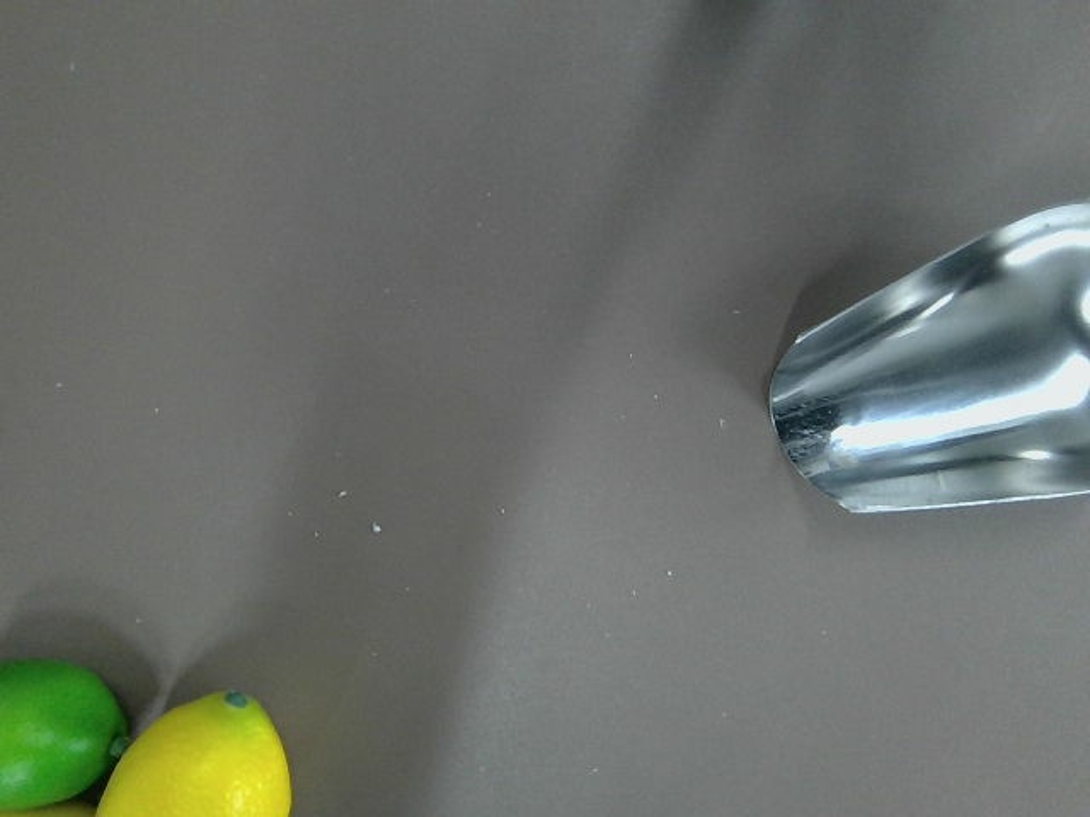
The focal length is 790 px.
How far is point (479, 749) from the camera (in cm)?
32.3
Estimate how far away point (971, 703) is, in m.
0.311
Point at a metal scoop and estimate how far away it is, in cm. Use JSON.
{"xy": [940, 392], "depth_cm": 28.8}
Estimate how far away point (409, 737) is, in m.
0.324
